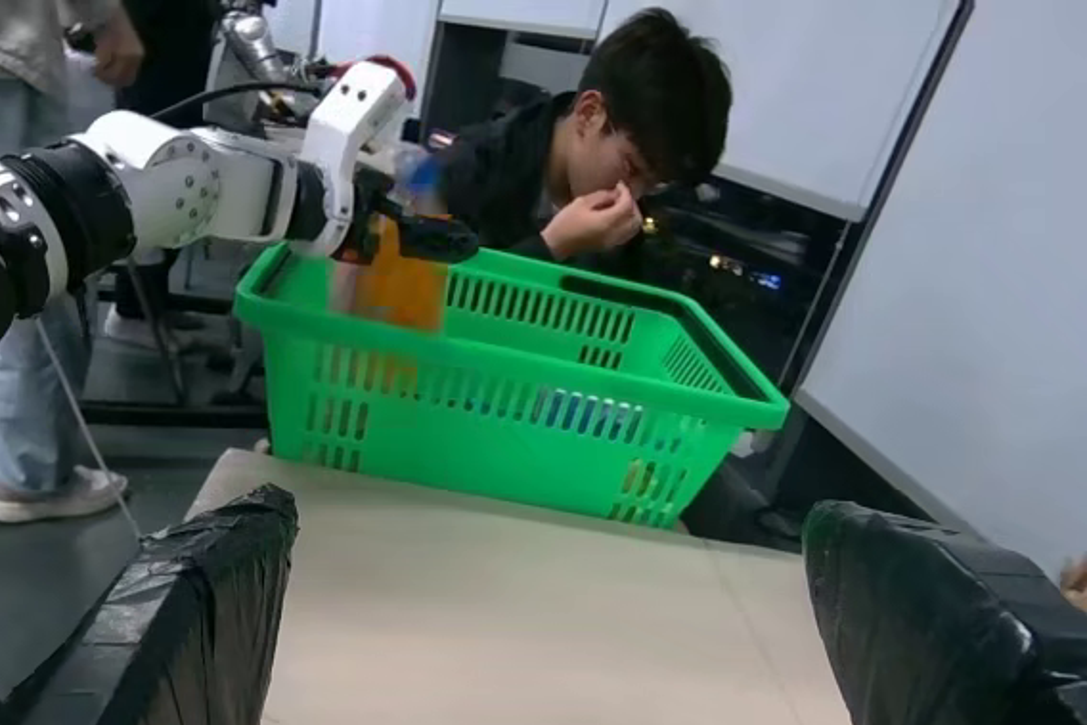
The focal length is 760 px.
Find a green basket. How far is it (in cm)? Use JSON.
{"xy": [498, 383], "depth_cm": 54.4}
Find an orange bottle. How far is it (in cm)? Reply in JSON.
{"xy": [387, 287], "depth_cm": 55.6}
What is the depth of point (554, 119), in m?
1.037
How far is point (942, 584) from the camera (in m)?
0.074
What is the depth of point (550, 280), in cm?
76.5
